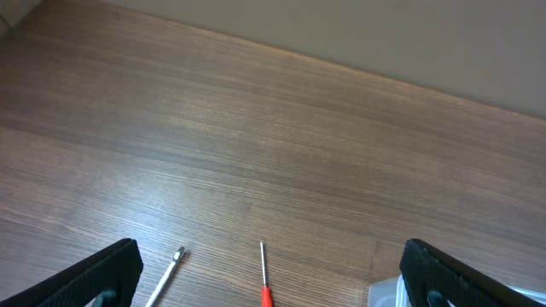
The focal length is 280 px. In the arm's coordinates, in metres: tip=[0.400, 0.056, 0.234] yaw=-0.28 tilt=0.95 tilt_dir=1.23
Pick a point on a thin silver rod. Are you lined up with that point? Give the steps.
Thin silver rod: at (262, 247)
Going straight down, the gripper lands at: (255, 285)
Error right in the picture: about 0.007 m
Error up in the picture: about 0.041 m
Picture right, in the arm's axes = (cos(yaw), sin(yaw)) = (cos(-0.28), sin(-0.28)) = (0.961, -0.276)
Picture up, in the arm's axes = (-sin(yaw), cos(yaw)) = (0.276, 0.961)
Move = error right * picture right + error up * picture up = 0.007 * (0.961, -0.276) + 0.041 * (0.276, 0.961) = (0.018, 0.037) m
Goal = tip + move = (0.400, 0.056) + (0.018, 0.037) = (0.418, 0.093) m
Distance to move = sqrt(0.018^2 + 0.037^2) = 0.041 m
Lined up (within 0.02 m)? 0.041 >= 0.02, so no
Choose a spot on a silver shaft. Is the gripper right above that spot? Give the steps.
Silver shaft: at (181, 252)
Going straight down, the gripper lands at: (255, 285)
Error right in the picture: about -0.087 m
Error up in the picture: about 0.034 m
Picture right, in the arm's axes = (cos(yaw), sin(yaw)) = (cos(-0.28), sin(-0.28)) = (0.961, -0.276)
Picture up, in the arm's axes = (-sin(yaw), cos(yaw)) = (0.276, 0.961)
Move = error right * picture right + error up * picture up = -0.087 * (0.961, -0.276) + 0.034 * (0.276, 0.961) = (-0.074, 0.057) m
Goal = tip + move = (0.400, 0.056) + (-0.074, 0.057) = (0.326, 0.113) m
Distance to move = sqrt((-0.074)^2 + 0.057^2) = 0.093 m
Lined up (within 0.02 m)? 0.093 >= 0.02, so no
